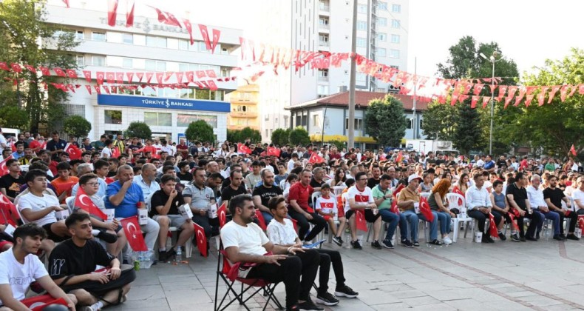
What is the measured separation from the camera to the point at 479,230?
886 centimetres

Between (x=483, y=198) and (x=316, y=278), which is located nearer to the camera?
(x=316, y=278)

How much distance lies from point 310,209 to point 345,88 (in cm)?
4559

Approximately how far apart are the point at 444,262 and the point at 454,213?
2211 millimetres

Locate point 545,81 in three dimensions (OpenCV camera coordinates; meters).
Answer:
(13.65, -4.01, 23.42)

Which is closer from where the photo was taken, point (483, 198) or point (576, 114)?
point (483, 198)

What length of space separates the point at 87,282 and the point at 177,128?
3868 centimetres

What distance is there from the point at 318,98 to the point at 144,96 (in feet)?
65.4

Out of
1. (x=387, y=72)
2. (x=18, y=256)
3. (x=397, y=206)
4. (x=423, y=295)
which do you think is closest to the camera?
(x=18, y=256)

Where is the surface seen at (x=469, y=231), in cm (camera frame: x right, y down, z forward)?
(409, 175, 1002)

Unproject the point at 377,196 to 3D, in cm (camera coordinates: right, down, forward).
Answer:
(161, 77, 820)

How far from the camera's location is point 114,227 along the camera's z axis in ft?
18.9

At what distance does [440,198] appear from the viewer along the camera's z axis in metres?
8.66

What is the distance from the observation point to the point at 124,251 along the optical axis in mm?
6191

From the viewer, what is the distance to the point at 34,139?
1584 centimetres

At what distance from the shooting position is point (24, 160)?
10.4 metres

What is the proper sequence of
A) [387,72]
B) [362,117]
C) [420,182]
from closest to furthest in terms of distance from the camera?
[420,182], [387,72], [362,117]

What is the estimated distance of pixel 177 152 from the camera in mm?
15016

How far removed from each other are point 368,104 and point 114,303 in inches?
1727

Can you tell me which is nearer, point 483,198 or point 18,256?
point 18,256

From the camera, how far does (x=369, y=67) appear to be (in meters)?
14.2

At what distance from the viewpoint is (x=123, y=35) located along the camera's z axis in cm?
3912

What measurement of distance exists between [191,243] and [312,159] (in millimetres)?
8305
